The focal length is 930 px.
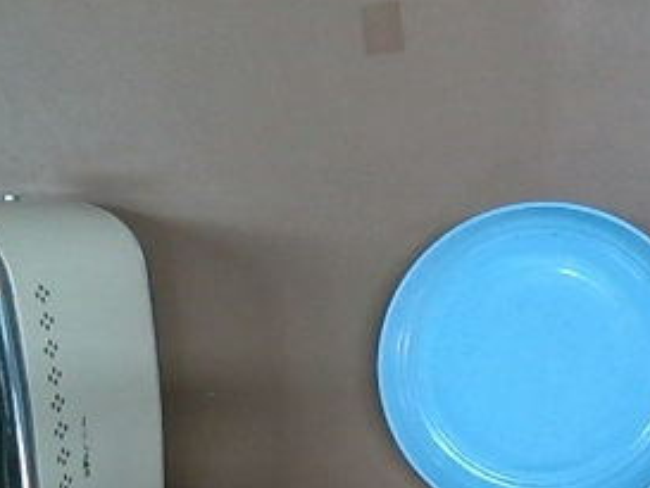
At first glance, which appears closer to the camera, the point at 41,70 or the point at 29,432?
the point at 29,432

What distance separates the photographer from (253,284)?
0.590 m

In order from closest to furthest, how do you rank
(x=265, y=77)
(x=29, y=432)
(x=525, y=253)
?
(x=29, y=432), (x=525, y=253), (x=265, y=77)

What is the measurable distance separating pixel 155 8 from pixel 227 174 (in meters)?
0.108

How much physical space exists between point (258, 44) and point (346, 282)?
6.03 inches

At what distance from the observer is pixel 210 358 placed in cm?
59.7

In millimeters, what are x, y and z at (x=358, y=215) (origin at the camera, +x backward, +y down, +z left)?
(-577, -17, -22)

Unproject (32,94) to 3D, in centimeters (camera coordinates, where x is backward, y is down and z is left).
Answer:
(-61.2, -9.1, 17.8)

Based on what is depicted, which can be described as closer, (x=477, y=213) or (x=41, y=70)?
(x=477, y=213)

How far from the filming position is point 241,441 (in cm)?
59.6

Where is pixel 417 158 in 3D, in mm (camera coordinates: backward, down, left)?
(-569, -51, -58)

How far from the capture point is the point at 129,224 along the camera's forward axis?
60.4 centimetres

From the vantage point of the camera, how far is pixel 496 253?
0.551 meters

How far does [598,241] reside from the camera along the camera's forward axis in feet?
1.763

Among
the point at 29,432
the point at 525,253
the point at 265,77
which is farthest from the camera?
the point at 265,77

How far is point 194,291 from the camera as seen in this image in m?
0.598

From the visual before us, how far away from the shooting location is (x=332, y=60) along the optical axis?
577mm

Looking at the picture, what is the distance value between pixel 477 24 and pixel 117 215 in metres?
0.251

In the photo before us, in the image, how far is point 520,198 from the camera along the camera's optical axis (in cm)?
55.8

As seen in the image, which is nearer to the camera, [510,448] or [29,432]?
[29,432]

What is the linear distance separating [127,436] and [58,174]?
0.179m

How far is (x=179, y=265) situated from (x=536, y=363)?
0.231 m

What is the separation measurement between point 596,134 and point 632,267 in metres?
0.083
